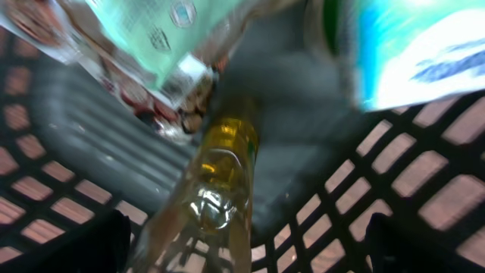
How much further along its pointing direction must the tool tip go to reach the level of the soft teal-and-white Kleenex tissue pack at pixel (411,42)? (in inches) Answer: 0.2 inches.
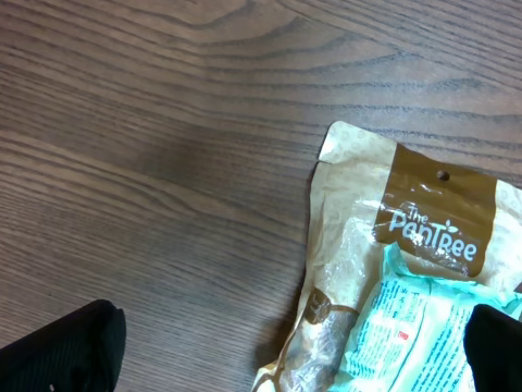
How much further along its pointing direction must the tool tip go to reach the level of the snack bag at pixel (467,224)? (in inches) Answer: 4.3 inches.
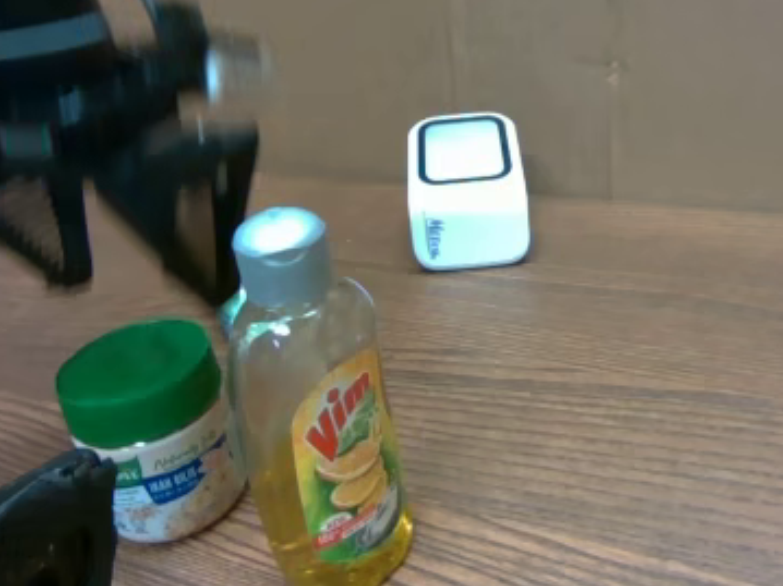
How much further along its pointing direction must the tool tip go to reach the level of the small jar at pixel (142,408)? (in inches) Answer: 6.4 inches.
